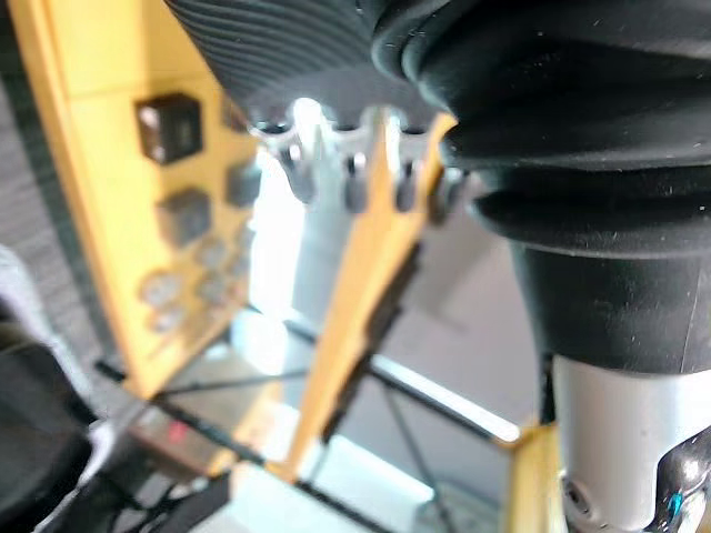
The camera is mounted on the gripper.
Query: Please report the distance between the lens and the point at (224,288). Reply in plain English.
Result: I'd estimate 43.4 inches.
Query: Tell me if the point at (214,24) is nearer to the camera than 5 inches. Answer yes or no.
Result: yes
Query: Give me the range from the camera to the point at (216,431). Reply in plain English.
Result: 40.3 inches from the camera.
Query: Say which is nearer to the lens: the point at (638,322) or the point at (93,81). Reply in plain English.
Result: Should be the point at (638,322).
